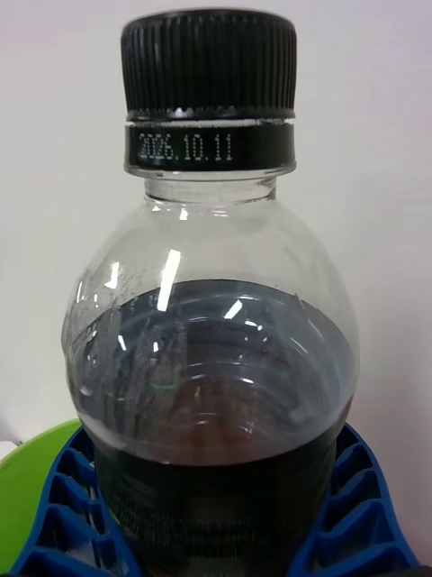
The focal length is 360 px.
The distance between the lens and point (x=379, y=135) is 11 inches.
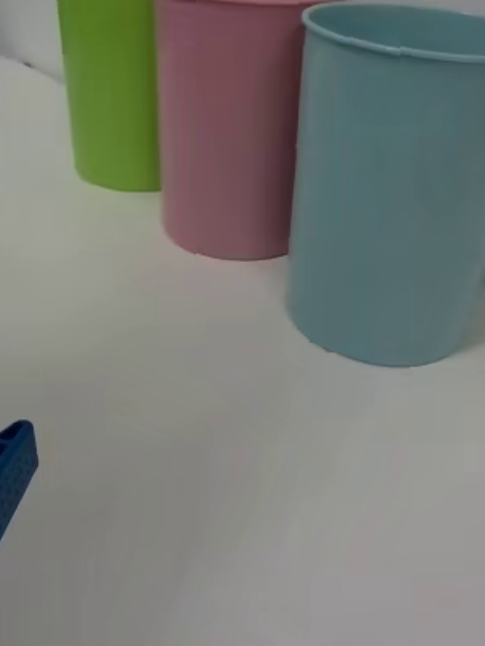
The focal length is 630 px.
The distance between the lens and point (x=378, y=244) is 16 inches.
